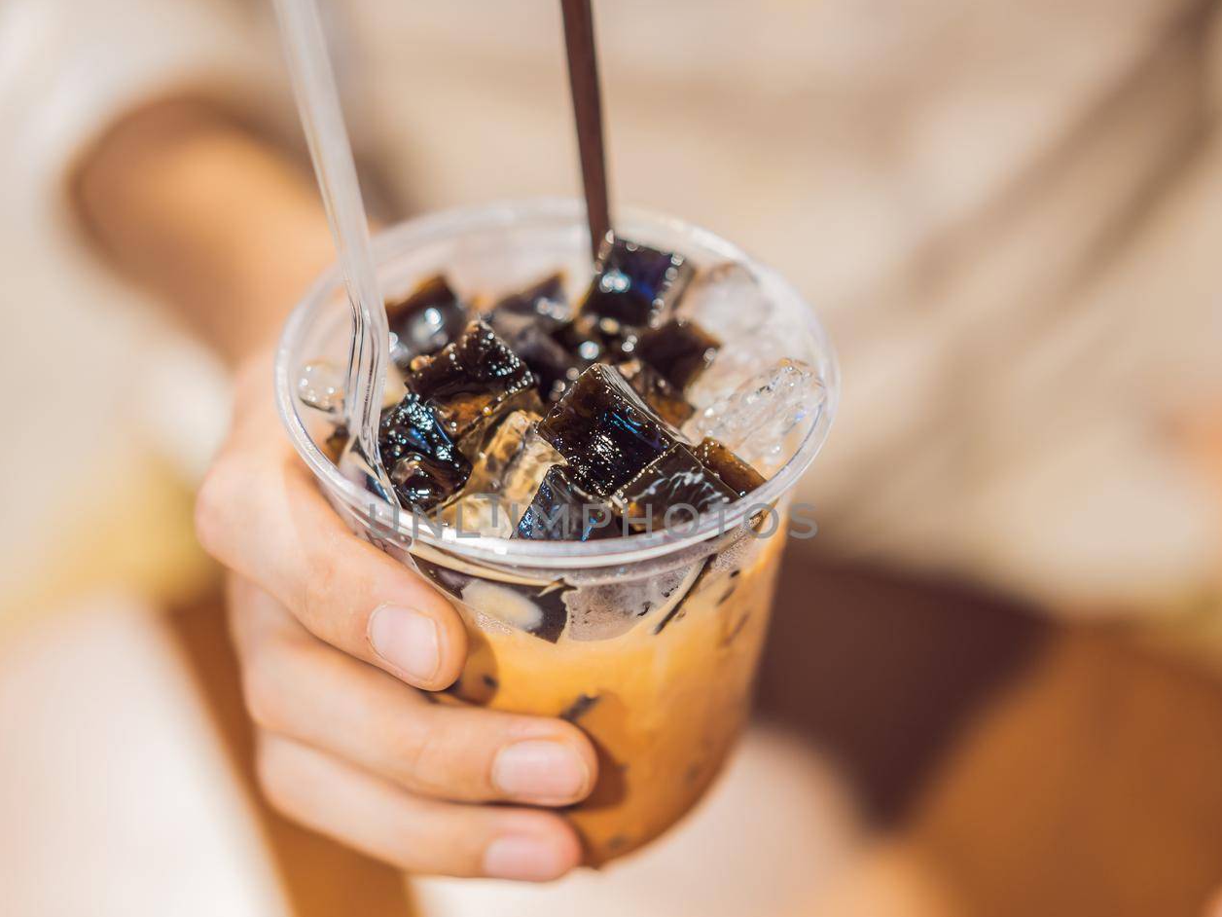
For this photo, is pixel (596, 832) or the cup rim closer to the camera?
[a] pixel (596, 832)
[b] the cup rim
b
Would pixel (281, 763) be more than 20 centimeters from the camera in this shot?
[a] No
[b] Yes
b
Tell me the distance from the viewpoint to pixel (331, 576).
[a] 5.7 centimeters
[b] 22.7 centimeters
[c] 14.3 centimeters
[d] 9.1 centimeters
b
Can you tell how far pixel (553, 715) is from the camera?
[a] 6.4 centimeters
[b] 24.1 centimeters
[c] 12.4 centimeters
b
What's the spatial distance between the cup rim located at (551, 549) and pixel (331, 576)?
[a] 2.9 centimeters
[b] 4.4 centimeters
b
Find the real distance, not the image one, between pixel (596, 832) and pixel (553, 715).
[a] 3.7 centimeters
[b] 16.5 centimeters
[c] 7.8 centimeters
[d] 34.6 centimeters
a
